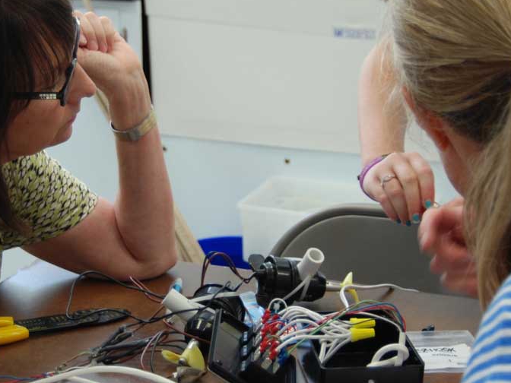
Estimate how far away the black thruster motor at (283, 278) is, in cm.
139.2
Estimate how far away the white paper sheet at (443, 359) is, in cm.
126.4
